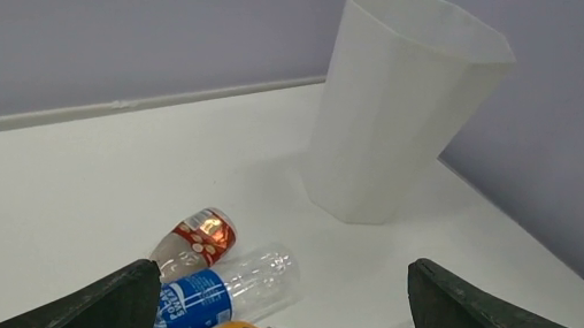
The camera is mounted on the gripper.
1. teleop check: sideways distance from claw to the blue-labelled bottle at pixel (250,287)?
Maybe 0.052 meters left.
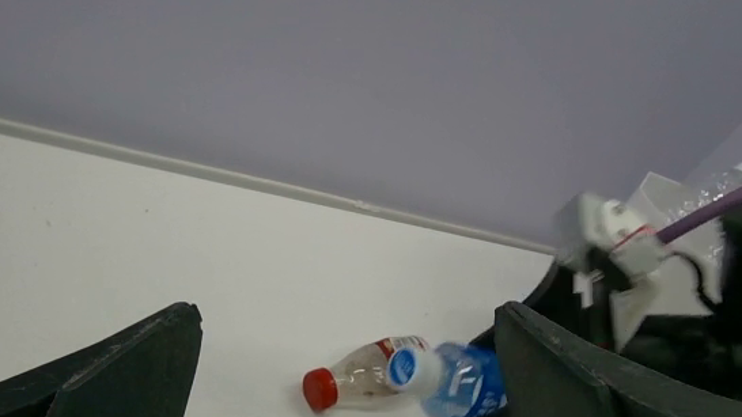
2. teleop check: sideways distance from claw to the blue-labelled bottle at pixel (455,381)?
Maybe 0.065 meters right.
